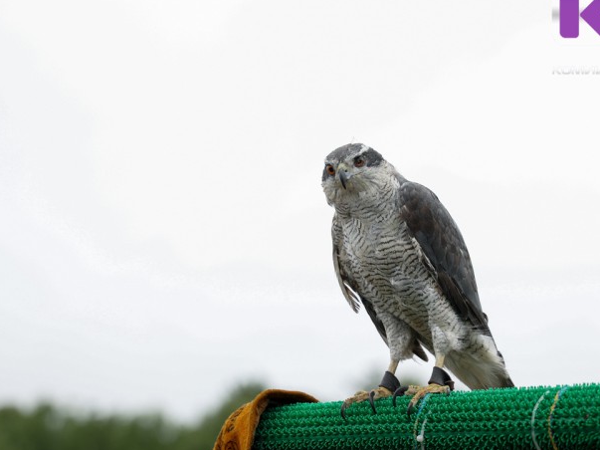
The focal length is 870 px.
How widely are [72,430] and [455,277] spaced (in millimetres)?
17869

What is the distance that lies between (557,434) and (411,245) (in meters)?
1.59

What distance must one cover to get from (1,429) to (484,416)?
19.4 meters

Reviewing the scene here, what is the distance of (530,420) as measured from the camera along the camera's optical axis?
227 cm

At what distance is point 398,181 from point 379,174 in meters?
0.15

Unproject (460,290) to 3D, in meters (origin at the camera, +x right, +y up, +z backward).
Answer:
(0.69, -0.28, -3.80)

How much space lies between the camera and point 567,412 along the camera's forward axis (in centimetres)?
220

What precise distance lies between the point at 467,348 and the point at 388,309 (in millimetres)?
391

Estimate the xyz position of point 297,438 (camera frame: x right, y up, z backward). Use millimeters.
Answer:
(-10, -704, -2872)

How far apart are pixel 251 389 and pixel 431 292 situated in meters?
19.2

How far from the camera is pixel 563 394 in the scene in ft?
7.34

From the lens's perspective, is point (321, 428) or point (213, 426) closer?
point (321, 428)

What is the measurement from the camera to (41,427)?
2035 cm

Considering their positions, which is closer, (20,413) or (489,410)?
(489,410)

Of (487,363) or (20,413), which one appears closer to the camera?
(487,363)

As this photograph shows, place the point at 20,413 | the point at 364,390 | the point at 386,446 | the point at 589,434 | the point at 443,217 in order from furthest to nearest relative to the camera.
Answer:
the point at 20,413 > the point at 443,217 > the point at 364,390 > the point at 386,446 > the point at 589,434

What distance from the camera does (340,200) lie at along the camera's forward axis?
12.4 ft

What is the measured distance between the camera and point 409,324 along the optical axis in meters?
3.91

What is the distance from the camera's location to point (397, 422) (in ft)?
8.90

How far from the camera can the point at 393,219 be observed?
3740 mm

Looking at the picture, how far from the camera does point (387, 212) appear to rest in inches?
148

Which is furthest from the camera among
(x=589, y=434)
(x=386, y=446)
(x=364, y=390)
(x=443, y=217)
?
(x=443, y=217)

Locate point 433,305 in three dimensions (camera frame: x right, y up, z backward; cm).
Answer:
(57, -34, -373)
